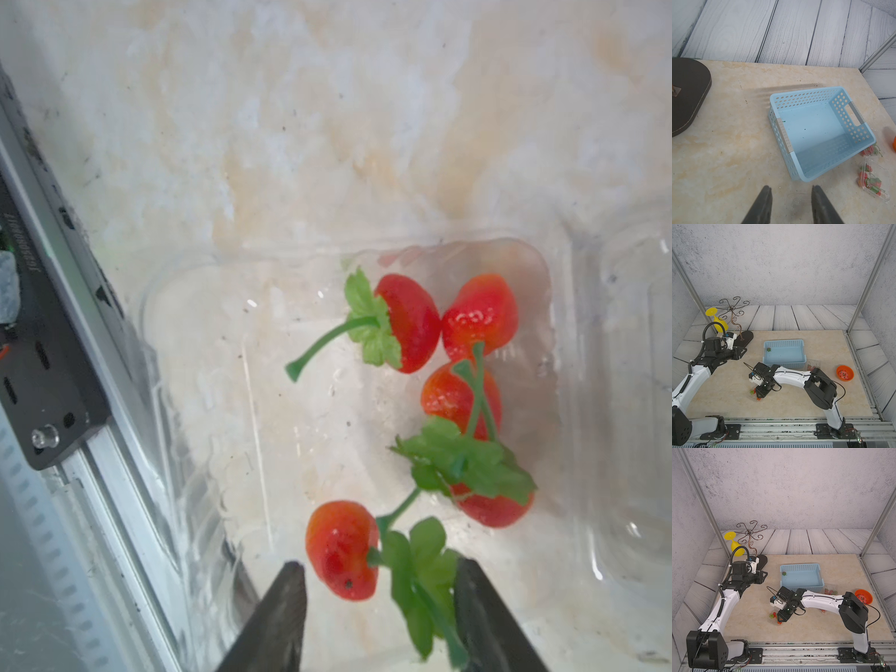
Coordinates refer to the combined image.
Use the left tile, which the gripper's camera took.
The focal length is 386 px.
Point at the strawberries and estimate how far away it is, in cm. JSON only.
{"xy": [408, 322], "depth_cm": 11.3}
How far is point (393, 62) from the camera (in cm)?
12.3
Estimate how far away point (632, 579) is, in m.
0.116
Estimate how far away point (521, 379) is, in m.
0.121
